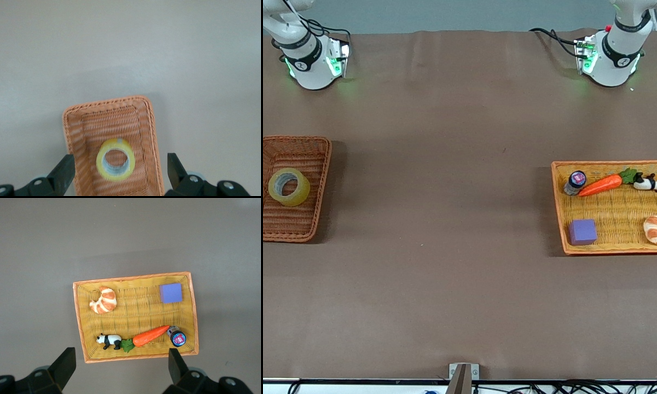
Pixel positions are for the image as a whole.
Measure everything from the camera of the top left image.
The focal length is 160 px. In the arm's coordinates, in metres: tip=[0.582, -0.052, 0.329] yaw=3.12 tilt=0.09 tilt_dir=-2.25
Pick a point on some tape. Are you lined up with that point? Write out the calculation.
Tape: at (116, 158)
Going straight down, the gripper lands at: (121, 114)
Gap right in the picture ~ -0.017 m
Gap up in the picture ~ -0.137 m
Picture right, in the arm's axes = (cos(yaw), sin(yaw)) = (cos(3.12), sin(3.12)) = (-1.000, 0.022)
Picture up, in the arm's axes = (-sin(yaw), cos(yaw)) = (-0.022, -1.000)
Move = gap right * picture right + gap up * picture up = -0.017 * (-1.000, 0.022) + (-0.137) * (-0.022, -1.000) = (0.020, 0.137) m
Goal = tip + move = (0.582, -0.052) + (0.020, 0.137) = (0.602, 0.085) m
Distance to move = sqrt(0.020**2 + 0.137**2) = 0.138 m
Lined up (within 0.02 m)? 0.138 >= 0.02, so no
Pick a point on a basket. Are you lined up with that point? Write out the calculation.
Basket: at (73, 128)
Going straight down, the gripper lands at: (121, 114)
Gap right in the picture ~ -0.132 m
Gap up in the picture ~ -0.035 m
Picture right, in the arm's axes = (cos(yaw), sin(yaw)) = (cos(3.12), sin(3.12)) = (-1.000, 0.022)
Picture up, in the arm's axes = (-sin(yaw), cos(yaw)) = (-0.022, -1.000)
Move = gap right * picture right + gap up * picture up = -0.132 * (-1.000, 0.022) + (-0.035) * (-0.022, -1.000) = (0.133, 0.032) m
Goal = tip + move = (0.582, -0.052) + (0.133, 0.032) = (0.715, -0.020) m
Distance to move = sqrt(0.133**2 + 0.032**2) = 0.137 m
Lined up (within 0.02 m)? 0.137 >= 0.02, so no
